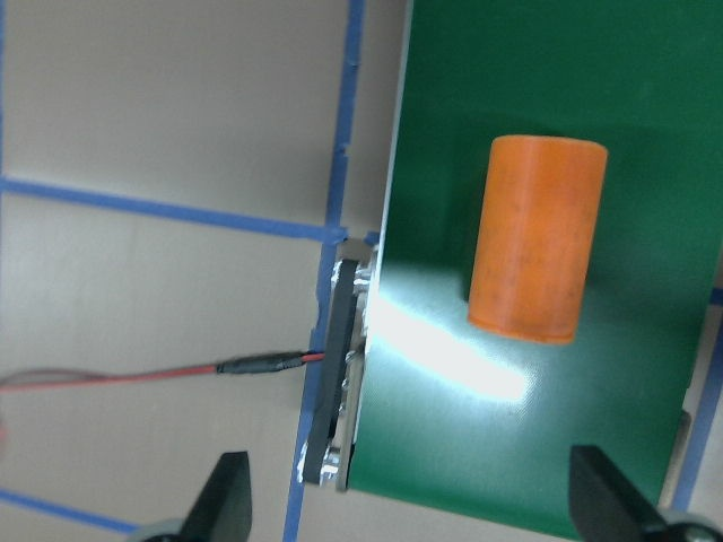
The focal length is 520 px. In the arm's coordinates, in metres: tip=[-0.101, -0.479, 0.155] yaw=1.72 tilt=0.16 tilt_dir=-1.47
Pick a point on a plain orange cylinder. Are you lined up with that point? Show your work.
Plain orange cylinder: pixel (537, 237)
Where the gripper would land: (424, 367)
Offset right in the picture ≈ 0.049 m
Offset up in the picture ≈ 0.064 m
Picture right, in the arm's axes = (cos(yaw), sin(yaw)) = (cos(1.72), sin(1.72)) = (-0.149, 0.989)
Picture up, in the arm's axes = (-sin(yaw), cos(yaw)) = (-0.989, -0.149)
Move = offset right · picture right + offset up · picture up = 0.049 · (-0.149, 0.989) + 0.064 · (-0.989, -0.149) = (-0.071, 0.039) m
Target = tip + move = (-0.101, -0.479) + (-0.071, 0.039) = (-0.172, -0.440) m
Length of the move = √((-0.071)² + 0.039²) = 0.081 m
Lined up (within 0.02 m)? 0.081 ≥ 0.02, so no
